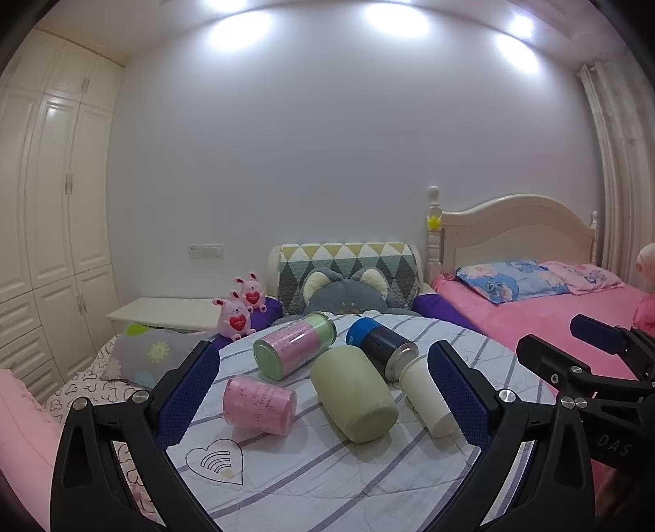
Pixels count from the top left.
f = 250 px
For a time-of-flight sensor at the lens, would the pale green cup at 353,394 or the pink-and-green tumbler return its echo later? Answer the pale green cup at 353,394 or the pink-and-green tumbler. the pink-and-green tumbler
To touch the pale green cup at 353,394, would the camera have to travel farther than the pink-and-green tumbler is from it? no
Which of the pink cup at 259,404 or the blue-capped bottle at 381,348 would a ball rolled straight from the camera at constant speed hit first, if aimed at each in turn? the pink cup
